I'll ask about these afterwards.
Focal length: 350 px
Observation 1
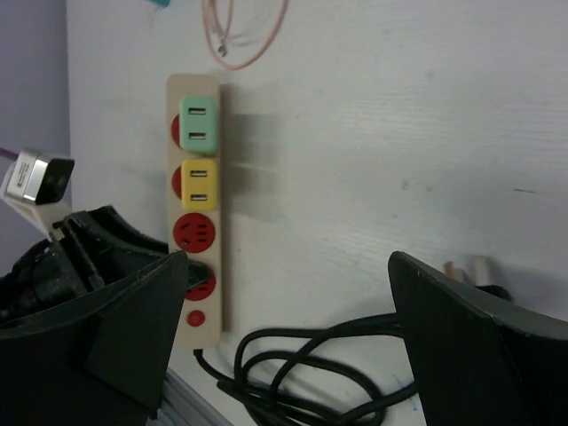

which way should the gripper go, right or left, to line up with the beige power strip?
Left
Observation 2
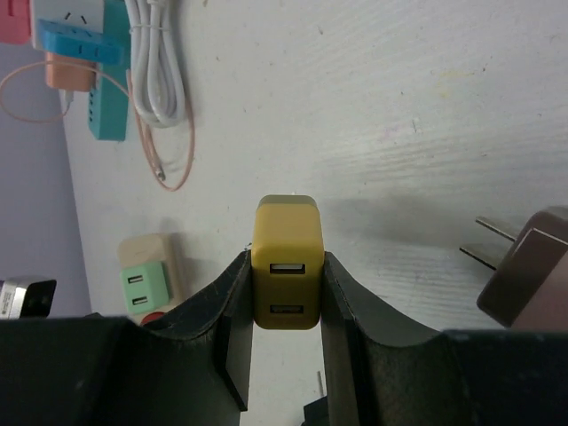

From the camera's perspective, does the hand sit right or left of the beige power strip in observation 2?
Right
